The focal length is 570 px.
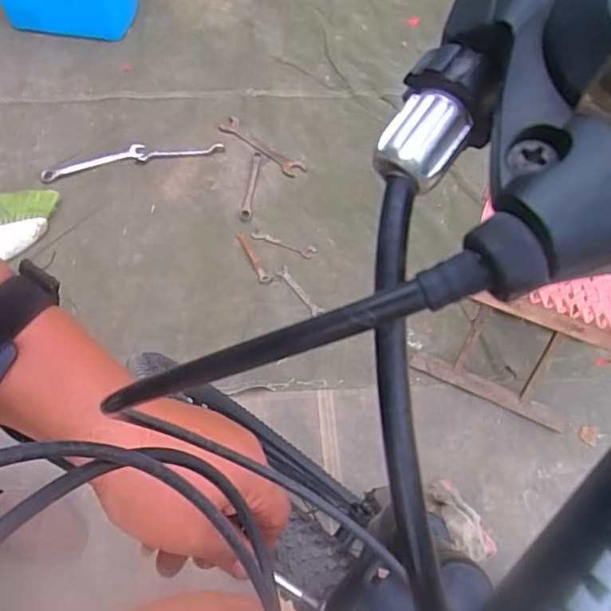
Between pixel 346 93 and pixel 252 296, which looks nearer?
pixel 252 296

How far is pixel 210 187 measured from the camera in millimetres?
1346

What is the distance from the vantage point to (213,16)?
1.707 m

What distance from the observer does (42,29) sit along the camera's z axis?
5.357 feet

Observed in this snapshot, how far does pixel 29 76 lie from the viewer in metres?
1.555

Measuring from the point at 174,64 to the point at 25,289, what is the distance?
1.494 m

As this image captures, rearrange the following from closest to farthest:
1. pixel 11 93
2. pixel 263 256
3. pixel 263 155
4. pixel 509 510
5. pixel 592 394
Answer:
pixel 509 510 → pixel 592 394 → pixel 263 256 → pixel 263 155 → pixel 11 93

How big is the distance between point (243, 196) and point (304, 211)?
144 mm

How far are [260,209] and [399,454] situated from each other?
123.6 centimetres

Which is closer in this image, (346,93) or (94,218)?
(94,218)

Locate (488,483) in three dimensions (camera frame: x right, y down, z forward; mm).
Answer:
(327, 318, 1010)

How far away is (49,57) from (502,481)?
1.564 m

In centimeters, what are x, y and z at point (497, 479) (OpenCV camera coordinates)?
(34.2, 31.1, 100.8)

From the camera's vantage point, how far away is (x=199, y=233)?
4.209 ft

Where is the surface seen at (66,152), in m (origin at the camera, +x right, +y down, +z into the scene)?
(-0.587, -0.376, 1.390)

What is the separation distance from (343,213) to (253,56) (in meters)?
0.621

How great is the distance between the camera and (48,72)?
1545 mm

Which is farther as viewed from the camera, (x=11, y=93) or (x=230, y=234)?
(x=11, y=93)

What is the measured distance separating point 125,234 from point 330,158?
53.6 centimetres

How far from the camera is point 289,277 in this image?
48.08 inches

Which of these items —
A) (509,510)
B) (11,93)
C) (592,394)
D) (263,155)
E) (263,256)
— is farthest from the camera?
(11,93)

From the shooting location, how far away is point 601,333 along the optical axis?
843mm

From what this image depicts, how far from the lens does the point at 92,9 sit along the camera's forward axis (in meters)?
1.541
